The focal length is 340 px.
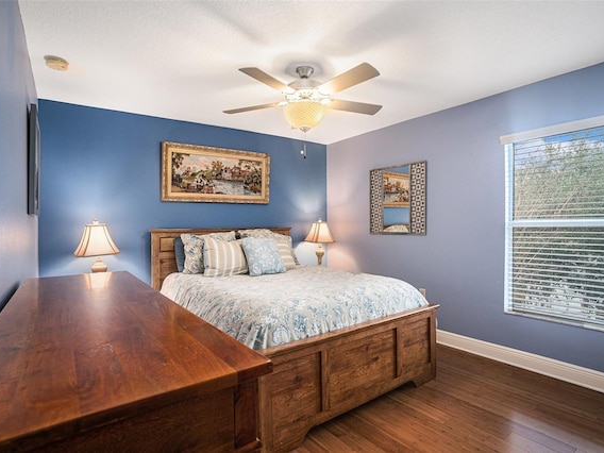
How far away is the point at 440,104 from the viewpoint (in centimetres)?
341

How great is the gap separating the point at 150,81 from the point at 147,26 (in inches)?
33.4

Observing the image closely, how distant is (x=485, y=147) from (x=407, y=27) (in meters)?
1.68

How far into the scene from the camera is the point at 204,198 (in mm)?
4074

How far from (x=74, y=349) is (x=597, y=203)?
3.33m

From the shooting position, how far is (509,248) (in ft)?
10.0

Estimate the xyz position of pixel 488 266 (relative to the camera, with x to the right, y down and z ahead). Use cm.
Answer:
(179, 38, 319)

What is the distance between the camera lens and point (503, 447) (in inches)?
75.0

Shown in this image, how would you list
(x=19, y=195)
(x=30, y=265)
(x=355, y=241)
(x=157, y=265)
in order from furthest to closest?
(x=355, y=241)
(x=157, y=265)
(x=30, y=265)
(x=19, y=195)

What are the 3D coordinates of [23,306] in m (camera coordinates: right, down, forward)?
(-1.00, 0.29, 1.22)

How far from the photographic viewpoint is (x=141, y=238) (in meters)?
3.72

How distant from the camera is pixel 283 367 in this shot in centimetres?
191

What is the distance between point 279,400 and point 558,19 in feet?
9.04

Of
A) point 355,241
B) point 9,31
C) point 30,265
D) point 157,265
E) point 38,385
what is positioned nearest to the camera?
point 38,385

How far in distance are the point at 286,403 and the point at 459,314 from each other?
228 cm

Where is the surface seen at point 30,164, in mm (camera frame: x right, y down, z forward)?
(-1647, -378, 2068)

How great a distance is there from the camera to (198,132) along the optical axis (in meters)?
4.05

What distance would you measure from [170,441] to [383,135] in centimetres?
413

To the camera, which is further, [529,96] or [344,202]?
[344,202]

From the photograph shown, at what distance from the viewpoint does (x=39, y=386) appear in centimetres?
59

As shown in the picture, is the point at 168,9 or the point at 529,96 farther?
the point at 529,96

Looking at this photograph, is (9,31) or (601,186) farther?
(601,186)

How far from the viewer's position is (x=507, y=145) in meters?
3.05
